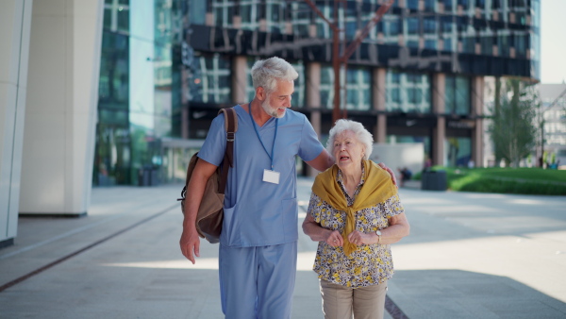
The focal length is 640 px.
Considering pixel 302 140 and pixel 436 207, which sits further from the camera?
pixel 436 207

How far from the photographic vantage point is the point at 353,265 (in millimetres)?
3561

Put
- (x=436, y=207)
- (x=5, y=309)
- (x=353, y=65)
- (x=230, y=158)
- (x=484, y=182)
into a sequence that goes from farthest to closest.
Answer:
(x=353, y=65)
(x=484, y=182)
(x=436, y=207)
(x=5, y=309)
(x=230, y=158)

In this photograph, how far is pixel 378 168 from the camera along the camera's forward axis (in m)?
3.62

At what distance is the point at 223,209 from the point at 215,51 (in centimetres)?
4342

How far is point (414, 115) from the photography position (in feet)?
171

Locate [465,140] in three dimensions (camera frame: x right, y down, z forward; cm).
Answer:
(1604, -170, 5609)

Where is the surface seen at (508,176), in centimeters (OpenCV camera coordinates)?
(1065, 78, 3008)

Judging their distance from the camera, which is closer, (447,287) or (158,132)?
(447,287)

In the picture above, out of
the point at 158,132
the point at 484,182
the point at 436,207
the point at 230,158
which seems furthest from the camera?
the point at 158,132

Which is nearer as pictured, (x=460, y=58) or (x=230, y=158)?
(x=230, y=158)

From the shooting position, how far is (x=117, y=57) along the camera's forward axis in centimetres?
3294

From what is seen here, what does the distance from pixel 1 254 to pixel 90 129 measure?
6.41 meters

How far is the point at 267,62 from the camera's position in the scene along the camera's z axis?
352 centimetres

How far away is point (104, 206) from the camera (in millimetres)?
19797

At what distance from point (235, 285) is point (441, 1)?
54.5 m

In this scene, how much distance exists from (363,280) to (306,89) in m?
46.3

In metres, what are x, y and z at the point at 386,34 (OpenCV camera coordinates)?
(8.30, -10.05, 51.31)

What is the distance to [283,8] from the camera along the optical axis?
160 feet

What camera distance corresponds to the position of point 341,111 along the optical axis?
49062 mm

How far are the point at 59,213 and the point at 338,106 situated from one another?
40.6 feet

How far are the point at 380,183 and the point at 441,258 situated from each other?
5.85 m

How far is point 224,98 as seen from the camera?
47.9m
